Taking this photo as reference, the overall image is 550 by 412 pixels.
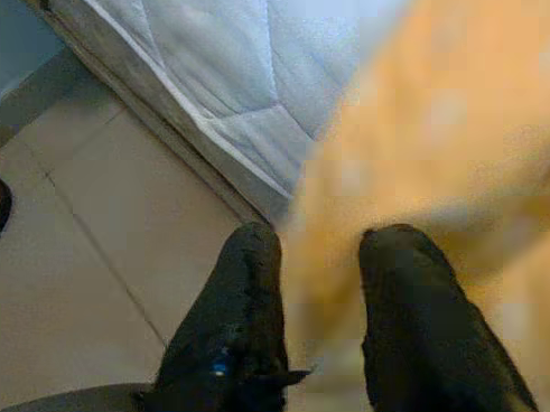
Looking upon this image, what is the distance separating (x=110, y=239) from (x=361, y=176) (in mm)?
858

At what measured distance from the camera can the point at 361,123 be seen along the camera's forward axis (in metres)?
0.106

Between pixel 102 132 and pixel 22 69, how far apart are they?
0.217 meters

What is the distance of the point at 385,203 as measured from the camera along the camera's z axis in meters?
0.100

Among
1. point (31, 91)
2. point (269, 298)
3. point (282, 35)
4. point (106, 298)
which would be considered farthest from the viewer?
point (31, 91)

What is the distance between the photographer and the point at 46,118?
1.037 metres

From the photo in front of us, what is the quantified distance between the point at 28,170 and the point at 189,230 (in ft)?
1.366

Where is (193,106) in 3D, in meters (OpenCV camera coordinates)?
(-0.052, -0.063, 0.290)

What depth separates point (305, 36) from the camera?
20.8 centimetres

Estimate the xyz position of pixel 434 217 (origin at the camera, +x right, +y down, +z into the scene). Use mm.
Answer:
(34, 3, 97)

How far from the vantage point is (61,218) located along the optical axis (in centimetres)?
92.8

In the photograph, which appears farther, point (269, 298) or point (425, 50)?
point (425, 50)

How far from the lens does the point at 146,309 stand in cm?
82.4

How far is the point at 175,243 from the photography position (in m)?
0.854

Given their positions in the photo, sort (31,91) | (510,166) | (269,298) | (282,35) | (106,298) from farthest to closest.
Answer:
(31,91) > (106,298) > (282,35) > (510,166) > (269,298)

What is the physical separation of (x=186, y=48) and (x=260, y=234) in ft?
0.693

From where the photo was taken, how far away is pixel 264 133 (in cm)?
24.2

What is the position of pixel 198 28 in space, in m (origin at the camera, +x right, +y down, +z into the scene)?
(-0.043, -0.099, 0.255)

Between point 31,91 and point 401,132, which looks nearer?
point 401,132

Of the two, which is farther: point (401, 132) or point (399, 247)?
point (401, 132)

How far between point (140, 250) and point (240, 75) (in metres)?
0.686

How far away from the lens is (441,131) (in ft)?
0.333

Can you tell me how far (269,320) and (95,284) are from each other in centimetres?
87.1
